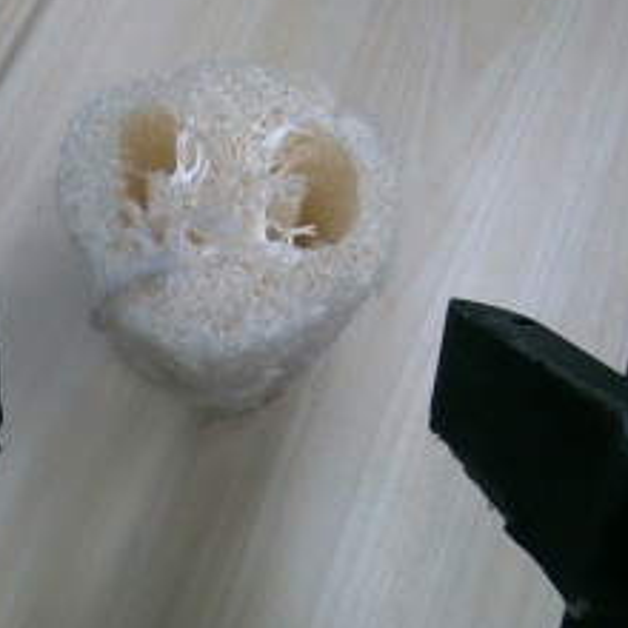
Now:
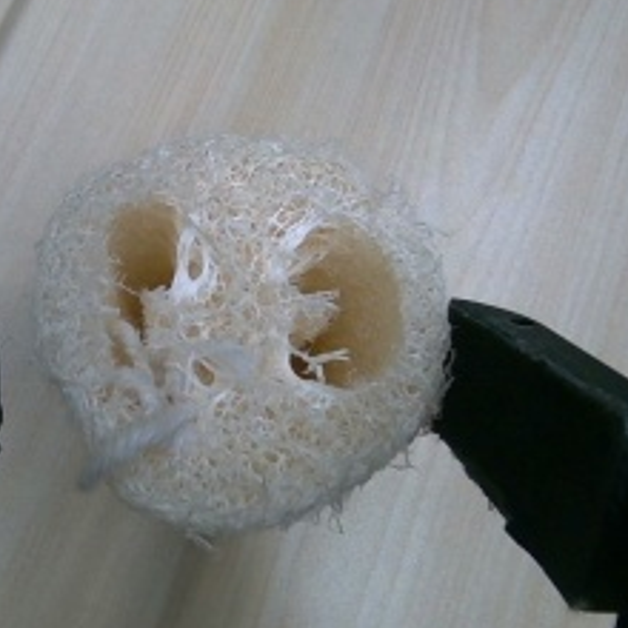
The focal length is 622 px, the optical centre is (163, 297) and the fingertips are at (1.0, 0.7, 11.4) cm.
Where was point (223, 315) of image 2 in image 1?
[212, 194]
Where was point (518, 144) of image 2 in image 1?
[495, 110]
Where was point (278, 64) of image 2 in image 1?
[277, 41]
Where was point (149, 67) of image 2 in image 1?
[163, 44]
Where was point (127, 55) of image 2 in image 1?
[142, 35]
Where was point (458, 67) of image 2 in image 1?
[440, 42]
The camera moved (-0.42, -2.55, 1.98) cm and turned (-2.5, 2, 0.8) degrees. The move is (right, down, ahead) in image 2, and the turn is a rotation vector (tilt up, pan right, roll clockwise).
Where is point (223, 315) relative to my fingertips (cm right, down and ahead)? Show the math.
Match in image 1: (212, 194)
Lens distortion: small
Without the rotation = (212, 194) rotated by (2.5, -2, -0.8) degrees = (189, 166)
Disparity in y = 166 - 315 = -149 px
Pixels from centre = 166 - 297 = -131 px
Depth = (focal length * move down - pixels from centre * move ahead) / disparity = (622 * (-2.55) - (-131) * 1.98) / (-149) = (-1586.1 - (-259.38)) / (-149) = -1326.72 / (-149) = 8.9 cm
Right of the camera = (x - centre x) * depth / focal length = (223 - 163) * 8.9 / 622 = 0.9 cm
Down from the camera = (y - centre y) * depth / focal length = (315 - 297) * 8.9 / 622 = 0.3 cm
Offset = (right, down, depth) - fingertips = (0.9, 0.3, 8.9) - (1.0, 0.7, 11.4) = (-0.1, -0.4, -2.5) cm
Is that point where the fingertips would close? maybe
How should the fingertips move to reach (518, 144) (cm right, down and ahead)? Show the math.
Match in image 1: (495, 110)
Lens distortion: small
Without the rotation = (495, 110) rotated by (2.5, -2, -0.8) degrees = (469, 79)
Disparity in y = 79 - 144 = -65 px
Pixels from centre = 79 - 297 = -218 px
Depth = (focal length * move down - pixels from centre * move ahead) / disparity = (622 * (-2.55) - (-218) * 1.98) / (-65) = (-1586.1 - (-431.64)) / (-65) = -1154.46 / (-65) = 17.8 cm
Right of the camera = (x - centre x) * depth / focal length = (518 - 163) * 17.8 / 622 = 10.2 cm
Down from the camera = (y - centre y) * depth / focal length = (144 - 297) * 17.8 / 622 = -4.4 cm
Offset = (right, down, depth) - fingertips = (10.2, -4.4, 17.8) - (1.0, 0.7, 11.4) = (9.2, -5.1, 6.4) cm
Is that point where the fingertips would close? no
